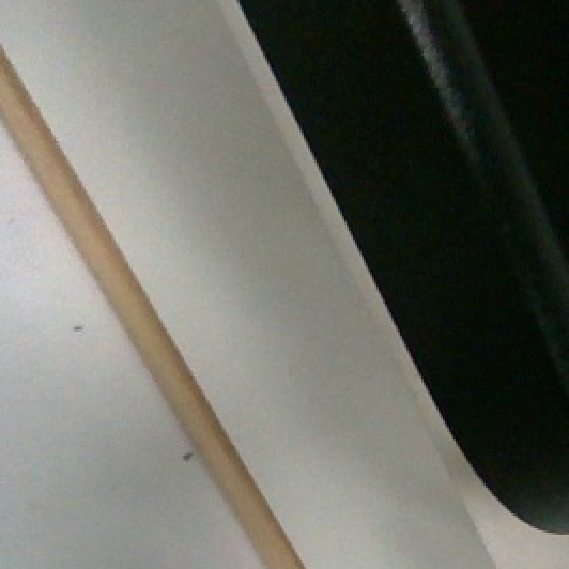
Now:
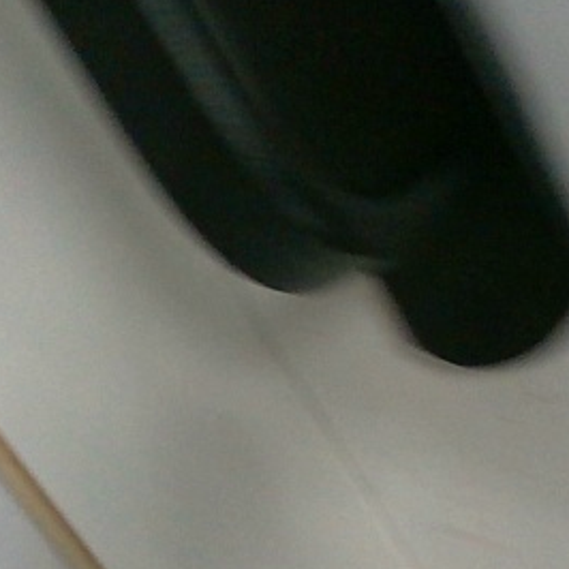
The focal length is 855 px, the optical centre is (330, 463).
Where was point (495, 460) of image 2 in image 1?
out of view
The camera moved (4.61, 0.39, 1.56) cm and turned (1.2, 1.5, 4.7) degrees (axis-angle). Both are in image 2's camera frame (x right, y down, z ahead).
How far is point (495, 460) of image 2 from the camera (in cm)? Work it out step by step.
Match in image 1: out of view, so can't triangulate
Depth: about 12.2 cm
